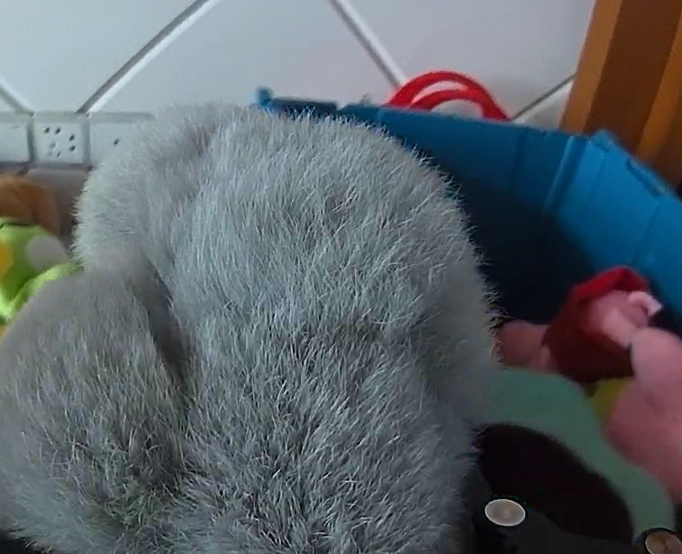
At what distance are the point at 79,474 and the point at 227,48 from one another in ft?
2.314

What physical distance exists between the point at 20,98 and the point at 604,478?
790 mm

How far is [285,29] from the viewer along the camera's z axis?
2.219 feet

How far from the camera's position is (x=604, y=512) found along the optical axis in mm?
262

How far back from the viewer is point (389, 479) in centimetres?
6.7

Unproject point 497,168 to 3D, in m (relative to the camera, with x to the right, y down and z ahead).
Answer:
(0.173, -0.116, 0.583)

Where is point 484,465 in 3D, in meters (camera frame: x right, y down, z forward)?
(0.084, 0.108, 0.301)

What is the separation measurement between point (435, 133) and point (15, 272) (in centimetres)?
44.3

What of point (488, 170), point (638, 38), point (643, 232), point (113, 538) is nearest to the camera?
point (113, 538)

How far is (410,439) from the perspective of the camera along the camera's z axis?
0.228 feet

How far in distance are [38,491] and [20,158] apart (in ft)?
2.583

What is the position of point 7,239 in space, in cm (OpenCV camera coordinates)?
(-32.9, -3.6, 48.0)

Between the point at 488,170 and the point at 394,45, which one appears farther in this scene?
the point at 394,45

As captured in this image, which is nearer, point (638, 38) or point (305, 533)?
point (305, 533)

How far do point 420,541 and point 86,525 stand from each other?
43 mm

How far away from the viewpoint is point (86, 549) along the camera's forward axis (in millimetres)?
62

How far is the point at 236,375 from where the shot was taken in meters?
0.068

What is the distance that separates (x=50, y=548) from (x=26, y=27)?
74.5 cm

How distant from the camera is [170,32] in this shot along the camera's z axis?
64.9 cm

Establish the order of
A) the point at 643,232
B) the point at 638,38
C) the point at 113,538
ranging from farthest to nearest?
the point at 638,38 → the point at 643,232 → the point at 113,538

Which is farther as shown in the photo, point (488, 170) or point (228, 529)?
point (488, 170)

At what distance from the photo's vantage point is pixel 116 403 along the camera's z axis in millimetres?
65

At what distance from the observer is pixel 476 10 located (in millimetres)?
699
